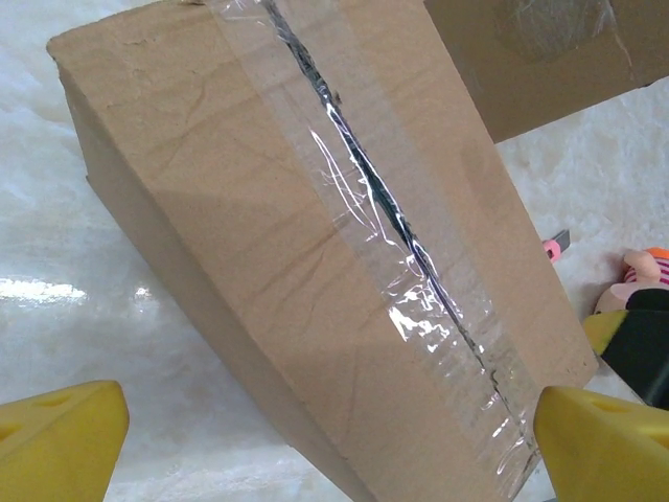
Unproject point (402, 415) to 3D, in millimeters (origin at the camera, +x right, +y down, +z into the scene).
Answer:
(28, 60, 153)

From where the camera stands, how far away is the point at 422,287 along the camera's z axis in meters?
0.161

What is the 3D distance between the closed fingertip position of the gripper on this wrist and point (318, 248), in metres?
0.059

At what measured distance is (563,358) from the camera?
0.199 m

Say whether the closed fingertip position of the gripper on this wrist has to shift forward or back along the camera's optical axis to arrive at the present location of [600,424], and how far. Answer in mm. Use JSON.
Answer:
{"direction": "back", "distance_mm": 20}

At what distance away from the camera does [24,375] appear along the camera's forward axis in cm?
23.3

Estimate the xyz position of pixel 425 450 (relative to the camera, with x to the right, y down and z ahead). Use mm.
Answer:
(38, 75, 157)

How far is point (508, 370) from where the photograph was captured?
0.181 metres

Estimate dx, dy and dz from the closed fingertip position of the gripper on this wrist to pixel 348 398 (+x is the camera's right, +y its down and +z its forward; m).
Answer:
(0.006, 0.016, 0.049)

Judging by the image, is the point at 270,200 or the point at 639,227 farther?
the point at 639,227

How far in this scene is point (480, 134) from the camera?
0.180 m

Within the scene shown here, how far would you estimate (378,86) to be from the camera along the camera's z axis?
0.156 m

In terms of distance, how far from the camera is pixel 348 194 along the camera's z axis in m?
0.147

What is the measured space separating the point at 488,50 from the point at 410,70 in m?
0.184

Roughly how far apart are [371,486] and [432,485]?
0.094 ft

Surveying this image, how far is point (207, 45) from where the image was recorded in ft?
0.413

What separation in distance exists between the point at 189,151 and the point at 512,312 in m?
0.150

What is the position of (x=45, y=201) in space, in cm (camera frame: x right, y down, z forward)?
(-16.8, -3.2, 24.3)

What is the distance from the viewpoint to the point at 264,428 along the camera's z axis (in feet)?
0.968

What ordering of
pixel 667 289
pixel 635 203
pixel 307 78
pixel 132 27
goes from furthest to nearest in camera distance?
pixel 635 203, pixel 667 289, pixel 307 78, pixel 132 27

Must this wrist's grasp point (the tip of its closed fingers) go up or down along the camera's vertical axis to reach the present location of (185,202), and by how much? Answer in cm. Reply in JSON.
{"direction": "up", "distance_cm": 5.0}

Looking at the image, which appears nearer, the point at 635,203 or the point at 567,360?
the point at 567,360

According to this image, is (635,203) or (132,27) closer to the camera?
(132,27)

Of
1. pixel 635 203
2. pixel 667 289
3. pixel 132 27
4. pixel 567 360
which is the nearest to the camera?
pixel 132 27

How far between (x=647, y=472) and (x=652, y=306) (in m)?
0.465

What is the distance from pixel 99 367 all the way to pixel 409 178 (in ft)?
0.714

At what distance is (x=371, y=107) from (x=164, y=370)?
0.213 meters
